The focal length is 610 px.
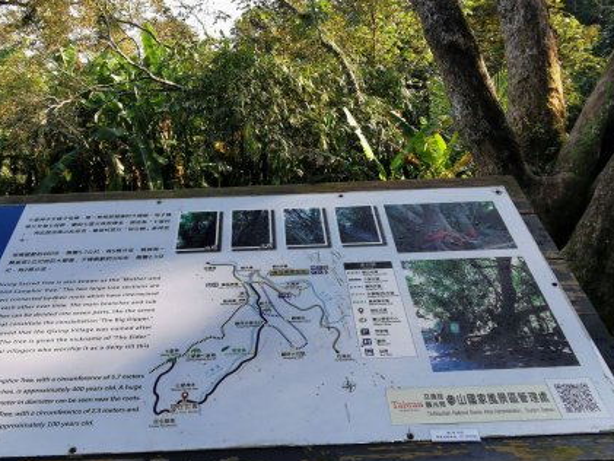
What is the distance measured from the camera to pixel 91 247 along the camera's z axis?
1373 mm

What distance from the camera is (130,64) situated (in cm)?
547

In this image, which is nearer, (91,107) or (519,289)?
(519,289)

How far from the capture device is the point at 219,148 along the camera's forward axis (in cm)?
481

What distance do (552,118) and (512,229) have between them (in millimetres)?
3047

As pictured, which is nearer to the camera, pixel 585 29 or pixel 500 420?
pixel 500 420

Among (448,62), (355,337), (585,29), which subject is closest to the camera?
(355,337)

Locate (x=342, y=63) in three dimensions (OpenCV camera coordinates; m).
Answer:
(0.30, -1.48, 5.48)

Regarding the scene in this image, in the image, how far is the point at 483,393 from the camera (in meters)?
1.08

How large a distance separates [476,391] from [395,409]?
15 centimetres

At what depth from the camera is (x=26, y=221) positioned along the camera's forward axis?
4.74 ft

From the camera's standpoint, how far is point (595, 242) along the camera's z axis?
2.66m

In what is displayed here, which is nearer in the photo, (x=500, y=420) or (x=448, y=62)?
(x=500, y=420)

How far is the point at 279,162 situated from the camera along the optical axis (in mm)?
4648

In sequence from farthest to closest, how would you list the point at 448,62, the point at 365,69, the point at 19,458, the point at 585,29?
the point at 585,29 > the point at 365,69 > the point at 448,62 > the point at 19,458

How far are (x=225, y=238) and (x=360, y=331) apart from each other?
1.29ft

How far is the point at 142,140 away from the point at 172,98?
44 centimetres

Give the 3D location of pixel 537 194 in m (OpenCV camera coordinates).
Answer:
(1.27, -0.20, 3.49)

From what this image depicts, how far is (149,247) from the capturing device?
1365 mm

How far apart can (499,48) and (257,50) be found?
12.6 ft

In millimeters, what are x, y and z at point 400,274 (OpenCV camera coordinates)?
(192, 93, 1280)

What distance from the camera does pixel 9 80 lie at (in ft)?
16.8

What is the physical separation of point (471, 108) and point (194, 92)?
216 centimetres
